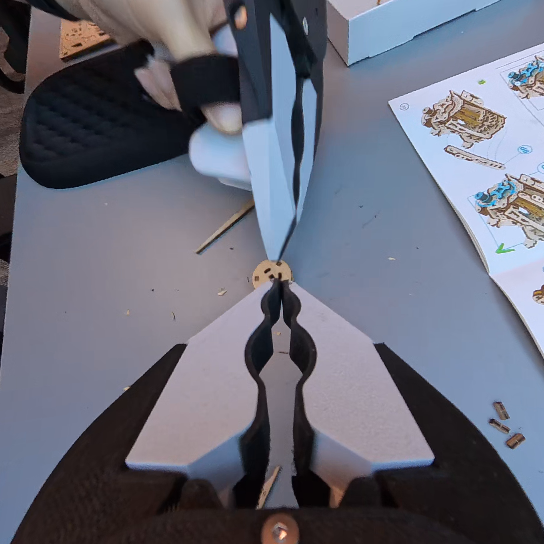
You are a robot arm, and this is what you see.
<question>How far off is the point at [264, 190] from whoever took this picture?</question>
<answer>About 161 millimetres</answer>
<question>Let me know the depth of the point at [284, 467].</question>
<answer>About 165 millimetres</answer>
<question>Tell me the distance from the viewpoint to the point at [451, 8].</question>
<answer>About 271 millimetres</answer>
